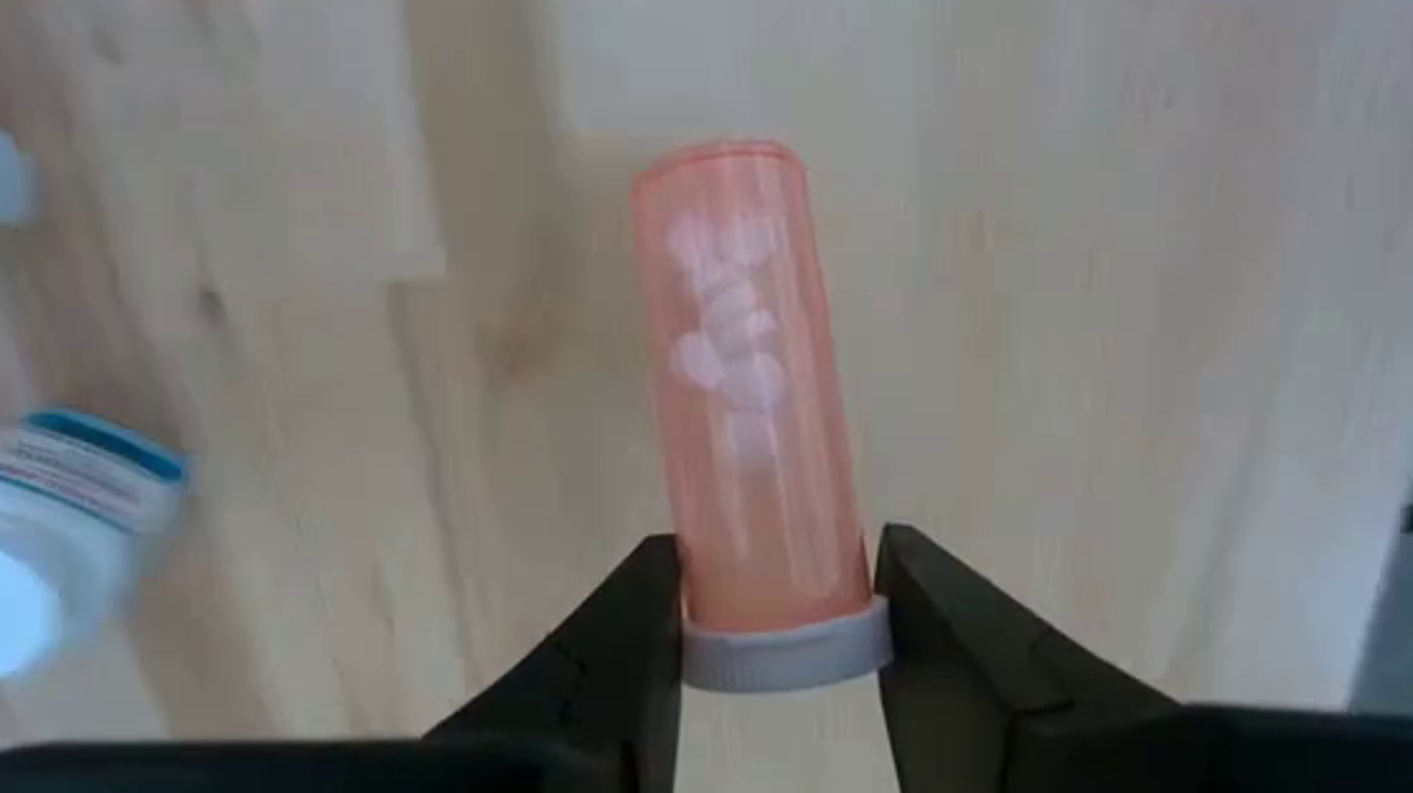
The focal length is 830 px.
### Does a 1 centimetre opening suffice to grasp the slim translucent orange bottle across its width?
nope

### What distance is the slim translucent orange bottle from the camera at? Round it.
10 centimetres

